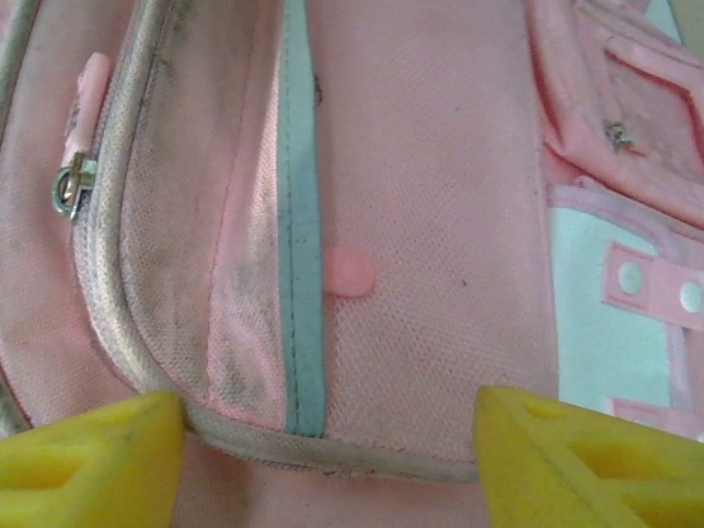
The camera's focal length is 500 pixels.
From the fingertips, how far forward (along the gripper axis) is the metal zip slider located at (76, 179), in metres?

Around 0.031 m to go.

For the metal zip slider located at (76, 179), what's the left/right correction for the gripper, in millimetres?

52 mm left, approximately.

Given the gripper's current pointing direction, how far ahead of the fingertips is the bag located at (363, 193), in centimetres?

Looks like 6.6 cm.

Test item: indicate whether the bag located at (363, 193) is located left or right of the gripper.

right

